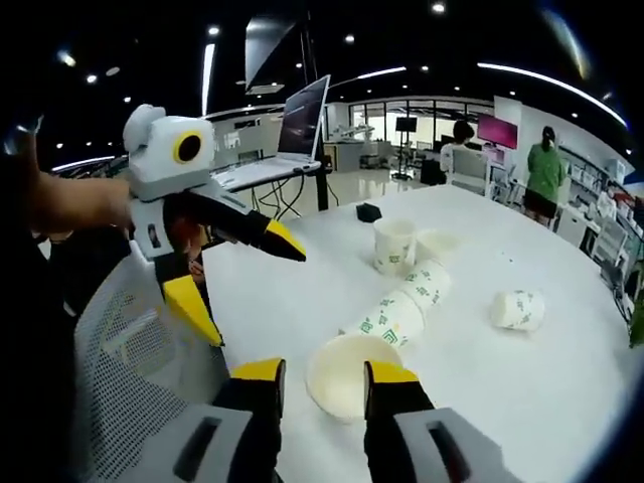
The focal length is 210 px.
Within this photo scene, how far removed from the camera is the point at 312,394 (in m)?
0.121

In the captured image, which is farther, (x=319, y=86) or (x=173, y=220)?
(x=319, y=86)

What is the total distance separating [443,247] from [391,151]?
525.6 centimetres

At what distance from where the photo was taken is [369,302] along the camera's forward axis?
0.313 m

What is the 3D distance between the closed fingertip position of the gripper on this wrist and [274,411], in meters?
0.070

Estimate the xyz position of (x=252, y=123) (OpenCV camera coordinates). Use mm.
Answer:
(-1905, -3665, 4584)

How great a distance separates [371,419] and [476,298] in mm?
330

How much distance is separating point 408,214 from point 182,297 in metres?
0.614

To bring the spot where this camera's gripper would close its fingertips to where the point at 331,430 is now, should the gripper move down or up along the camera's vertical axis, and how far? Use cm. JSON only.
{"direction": "down", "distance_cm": 11.5}

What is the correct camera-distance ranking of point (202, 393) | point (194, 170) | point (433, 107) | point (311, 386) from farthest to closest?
1. point (433, 107)
2. point (202, 393)
3. point (194, 170)
4. point (311, 386)

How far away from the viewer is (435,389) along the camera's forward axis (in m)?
0.184

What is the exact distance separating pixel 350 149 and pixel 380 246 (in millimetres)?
4827

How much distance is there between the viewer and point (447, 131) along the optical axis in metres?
3.746

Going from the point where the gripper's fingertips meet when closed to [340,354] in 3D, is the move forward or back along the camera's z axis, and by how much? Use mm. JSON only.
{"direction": "forward", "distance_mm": 30}

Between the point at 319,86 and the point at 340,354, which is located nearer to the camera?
the point at 340,354

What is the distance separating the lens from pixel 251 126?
4597mm

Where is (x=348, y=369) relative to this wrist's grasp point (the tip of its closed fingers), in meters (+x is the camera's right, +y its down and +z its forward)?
(0.009, 0.032, 0.024)

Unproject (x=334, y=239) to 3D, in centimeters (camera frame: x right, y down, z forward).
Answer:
(2.6, -4.6, 48.3)

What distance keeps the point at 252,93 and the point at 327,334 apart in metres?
5.842

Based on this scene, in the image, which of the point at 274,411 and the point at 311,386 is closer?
the point at 274,411

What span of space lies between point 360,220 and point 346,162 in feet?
14.919

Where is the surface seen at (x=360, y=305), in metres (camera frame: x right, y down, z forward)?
(0.056, 0.068, 0.309)

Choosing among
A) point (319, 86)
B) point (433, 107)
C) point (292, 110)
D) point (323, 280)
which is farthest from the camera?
point (433, 107)

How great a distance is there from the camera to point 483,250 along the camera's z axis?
16.37 inches

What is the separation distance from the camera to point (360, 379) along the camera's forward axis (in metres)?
0.146

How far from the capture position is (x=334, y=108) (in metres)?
4.856

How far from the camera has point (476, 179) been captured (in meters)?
1.570
